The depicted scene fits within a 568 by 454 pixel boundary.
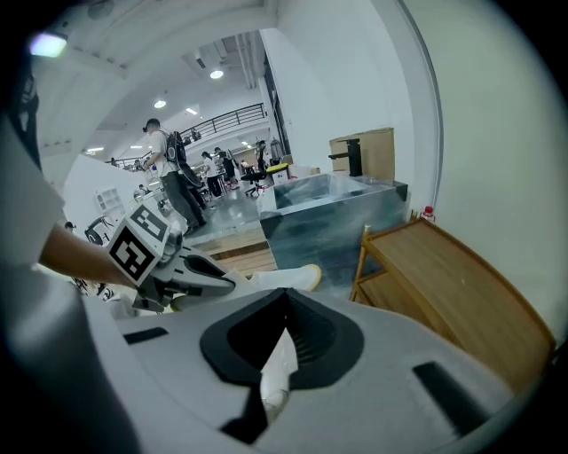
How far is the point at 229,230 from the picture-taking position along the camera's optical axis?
1724 mm

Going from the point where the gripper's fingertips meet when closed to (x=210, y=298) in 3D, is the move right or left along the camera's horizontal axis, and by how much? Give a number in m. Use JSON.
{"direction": "left", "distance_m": 0.115}

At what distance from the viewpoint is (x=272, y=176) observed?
7.284ft

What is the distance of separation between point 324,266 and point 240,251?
47.13 inches

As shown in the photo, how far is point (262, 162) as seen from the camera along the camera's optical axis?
297.8 centimetres

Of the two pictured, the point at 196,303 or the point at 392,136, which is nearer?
the point at 196,303

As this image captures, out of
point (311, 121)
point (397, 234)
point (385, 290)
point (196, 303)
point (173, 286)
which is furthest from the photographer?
point (311, 121)

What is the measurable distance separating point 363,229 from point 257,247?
1.220 m

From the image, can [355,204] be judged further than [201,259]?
Yes

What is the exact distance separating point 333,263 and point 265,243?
1.059 metres

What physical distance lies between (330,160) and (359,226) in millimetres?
824

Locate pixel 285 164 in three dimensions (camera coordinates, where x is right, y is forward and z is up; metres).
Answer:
(-0.009, 2.236, 1.005)

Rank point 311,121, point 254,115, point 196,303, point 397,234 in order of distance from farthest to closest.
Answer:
point 254,115, point 311,121, point 397,234, point 196,303

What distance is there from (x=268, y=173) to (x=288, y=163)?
0.919 meters

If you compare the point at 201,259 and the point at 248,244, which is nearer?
the point at 201,259

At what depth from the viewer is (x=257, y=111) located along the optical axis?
507.2cm

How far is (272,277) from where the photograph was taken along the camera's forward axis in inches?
9.47

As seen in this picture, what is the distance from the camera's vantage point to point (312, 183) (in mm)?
795

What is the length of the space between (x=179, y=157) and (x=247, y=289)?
220.6 cm

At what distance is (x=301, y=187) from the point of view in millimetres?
799

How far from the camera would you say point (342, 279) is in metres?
0.519

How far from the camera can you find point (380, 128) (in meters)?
0.426

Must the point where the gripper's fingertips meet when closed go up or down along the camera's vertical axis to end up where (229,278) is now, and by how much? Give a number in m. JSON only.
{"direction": "down", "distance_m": 0.047}

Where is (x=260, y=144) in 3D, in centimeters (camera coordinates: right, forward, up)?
(-60.6, 290.9, 185.8)

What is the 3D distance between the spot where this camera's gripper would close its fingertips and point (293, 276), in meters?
0.151

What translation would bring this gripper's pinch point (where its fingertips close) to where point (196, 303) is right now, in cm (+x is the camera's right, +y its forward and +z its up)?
(-13.4, 6.3, -7.7)

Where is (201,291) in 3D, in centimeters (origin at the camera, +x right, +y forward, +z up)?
(-12.9, 17.1, -10.6)
